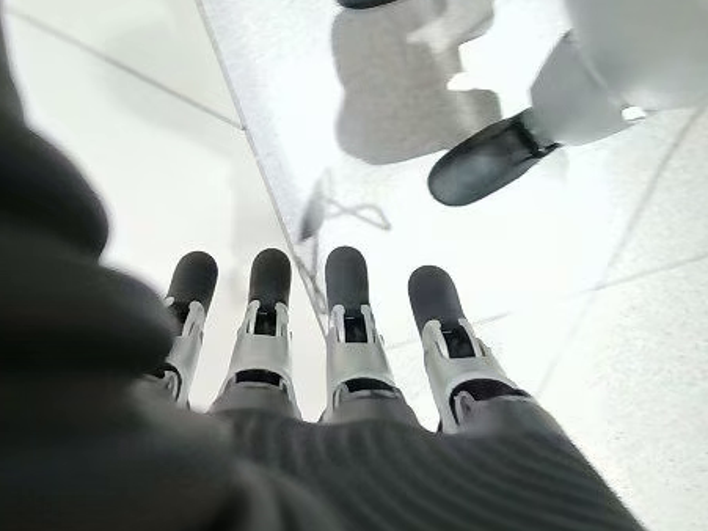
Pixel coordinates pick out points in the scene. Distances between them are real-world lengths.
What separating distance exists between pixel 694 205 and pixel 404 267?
283 mm

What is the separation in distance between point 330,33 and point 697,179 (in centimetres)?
40.2

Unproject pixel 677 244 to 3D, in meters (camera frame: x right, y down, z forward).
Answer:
(0.318, -0.021, 0.535)

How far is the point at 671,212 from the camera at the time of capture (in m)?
0.53

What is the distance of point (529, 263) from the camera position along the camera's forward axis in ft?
1.80

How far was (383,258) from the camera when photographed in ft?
1.82

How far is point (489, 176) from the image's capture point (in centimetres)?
50.1

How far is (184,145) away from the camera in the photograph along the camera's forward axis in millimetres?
337

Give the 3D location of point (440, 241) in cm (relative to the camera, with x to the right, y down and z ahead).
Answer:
(9.4, -2.7, 55.1)

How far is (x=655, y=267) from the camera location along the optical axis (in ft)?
1.77

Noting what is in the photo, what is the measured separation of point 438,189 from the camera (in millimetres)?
515

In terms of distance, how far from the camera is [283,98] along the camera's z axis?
1.790ft

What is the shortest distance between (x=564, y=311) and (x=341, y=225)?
0.836 ft

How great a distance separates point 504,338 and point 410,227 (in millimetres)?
161

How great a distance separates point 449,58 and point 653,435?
455 millimetres

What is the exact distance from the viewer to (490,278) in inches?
21.70

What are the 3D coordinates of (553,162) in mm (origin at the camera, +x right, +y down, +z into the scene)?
(203, -107, 536)

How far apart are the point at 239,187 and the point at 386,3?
0.913ft
